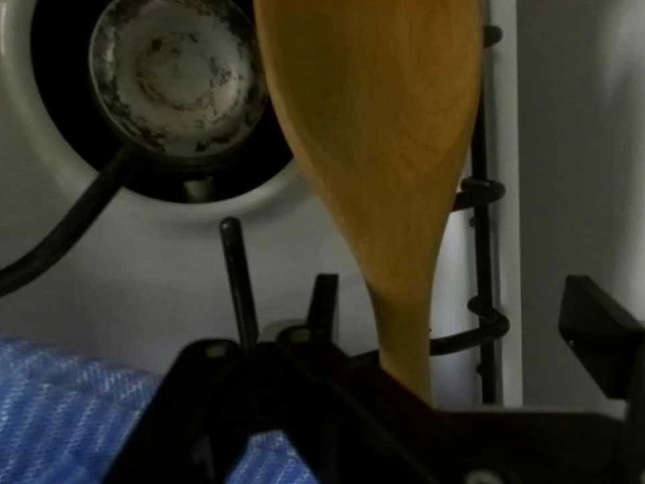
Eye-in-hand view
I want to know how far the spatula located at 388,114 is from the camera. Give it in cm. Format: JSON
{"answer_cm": 15.7}
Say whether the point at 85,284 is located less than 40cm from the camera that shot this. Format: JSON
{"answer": true}
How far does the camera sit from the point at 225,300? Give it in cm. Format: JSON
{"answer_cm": 20.8}
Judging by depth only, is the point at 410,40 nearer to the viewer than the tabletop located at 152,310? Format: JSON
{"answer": true}
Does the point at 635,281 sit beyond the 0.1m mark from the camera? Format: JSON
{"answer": true}
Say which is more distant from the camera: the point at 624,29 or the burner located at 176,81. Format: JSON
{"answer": "point at 624,29"}
